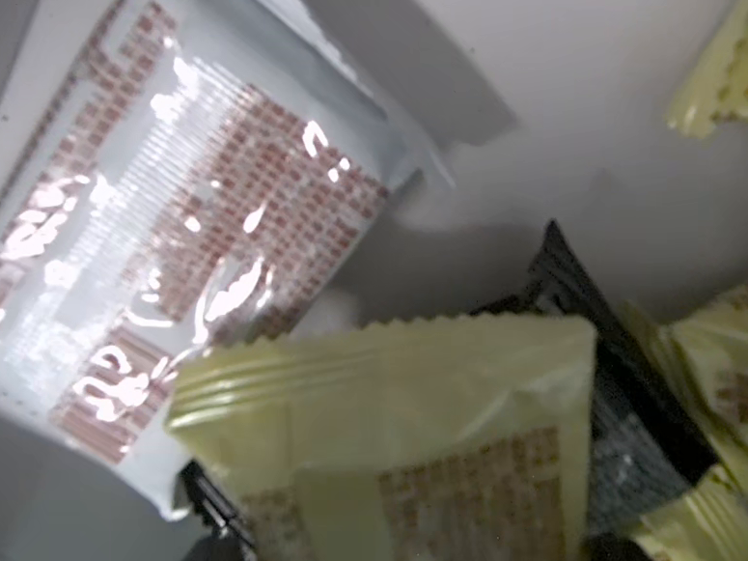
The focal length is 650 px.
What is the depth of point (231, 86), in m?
0.08
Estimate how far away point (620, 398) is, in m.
0.09
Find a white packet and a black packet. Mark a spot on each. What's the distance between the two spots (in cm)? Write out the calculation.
White packet: at (209, 172), depth ~ 8.4 cm
Black packet: at (653, 458), depth ~ 9.7 cm
Difference across the image ~ 7.3 cm
Depth difference = 9.7 - 8.4 = 1.3 cm
Total distance = sqrt(difference across the image**2 + depth difference**2) = sqrt(7.3**2 + 1.3**2) = 7.4 cm
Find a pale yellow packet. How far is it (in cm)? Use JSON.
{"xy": [376, 506], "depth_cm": 7.8}
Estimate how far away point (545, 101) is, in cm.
9.9
